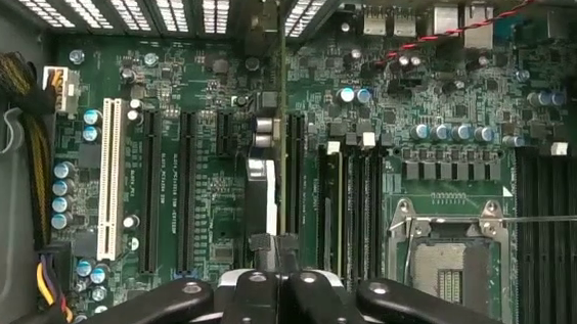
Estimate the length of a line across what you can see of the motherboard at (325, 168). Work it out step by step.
True span ≈ 27.4 cm
Edges: (55, 166), (520, 171)
Span in pixels = √((520 − 55)² + (171 − 166)²) = 465 px
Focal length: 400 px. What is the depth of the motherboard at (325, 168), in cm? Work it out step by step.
Depth = focal length × true span / span in pixels = 400 × 27.4 / 465 = 23.6 cm
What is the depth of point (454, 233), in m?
0.24
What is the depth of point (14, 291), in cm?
19.7
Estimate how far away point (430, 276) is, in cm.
23.6
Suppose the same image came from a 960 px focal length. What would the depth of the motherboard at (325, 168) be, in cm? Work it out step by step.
Depth = focal length × true span / span in pixels = 960 × 27.4 / 465 = 56.6 cm
